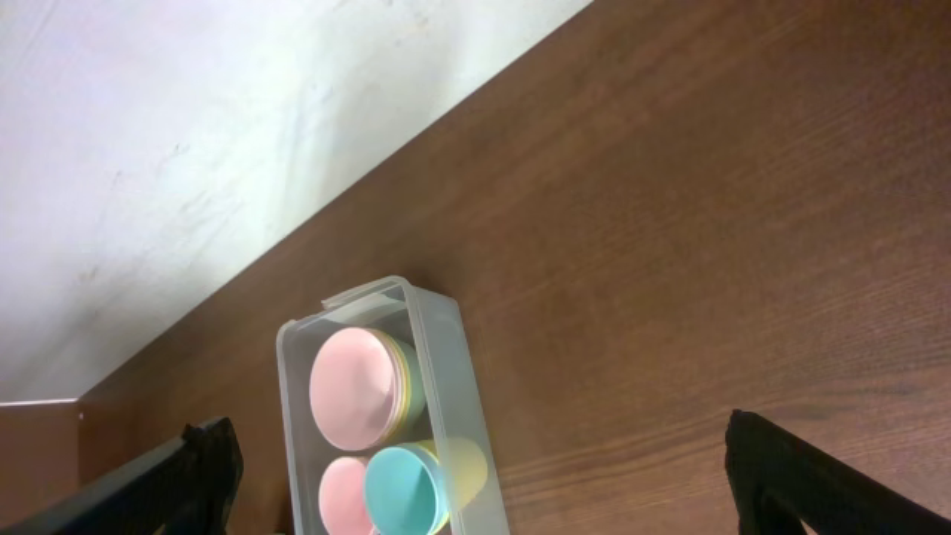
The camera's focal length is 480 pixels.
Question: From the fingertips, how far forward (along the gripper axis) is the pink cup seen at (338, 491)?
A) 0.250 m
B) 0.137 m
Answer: A) 0.250 m

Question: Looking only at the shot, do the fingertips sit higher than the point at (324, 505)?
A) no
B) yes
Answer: B) yes

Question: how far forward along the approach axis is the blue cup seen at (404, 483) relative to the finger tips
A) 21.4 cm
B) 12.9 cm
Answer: A) 21.4 cm

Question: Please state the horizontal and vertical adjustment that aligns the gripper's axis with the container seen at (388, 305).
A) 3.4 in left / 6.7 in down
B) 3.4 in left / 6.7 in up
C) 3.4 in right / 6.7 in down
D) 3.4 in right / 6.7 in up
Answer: A) 3.4 in left / 6.7 in down

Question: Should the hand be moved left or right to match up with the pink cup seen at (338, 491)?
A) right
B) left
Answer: B) left

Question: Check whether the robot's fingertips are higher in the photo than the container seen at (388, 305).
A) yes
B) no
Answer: B) no

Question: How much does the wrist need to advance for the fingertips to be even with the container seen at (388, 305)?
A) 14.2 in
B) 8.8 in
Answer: A) 14.2 in

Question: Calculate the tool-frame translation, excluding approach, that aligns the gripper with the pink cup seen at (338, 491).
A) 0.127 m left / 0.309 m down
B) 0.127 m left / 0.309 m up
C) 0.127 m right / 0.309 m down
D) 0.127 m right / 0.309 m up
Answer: A) 0.127 m left / 0.309 m down

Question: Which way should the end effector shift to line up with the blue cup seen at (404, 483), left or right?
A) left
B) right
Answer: A) left

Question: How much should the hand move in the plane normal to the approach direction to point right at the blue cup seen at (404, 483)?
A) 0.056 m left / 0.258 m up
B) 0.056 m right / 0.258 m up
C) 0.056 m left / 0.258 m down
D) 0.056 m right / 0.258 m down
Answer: C) 0.056 m left / 0.258 m down

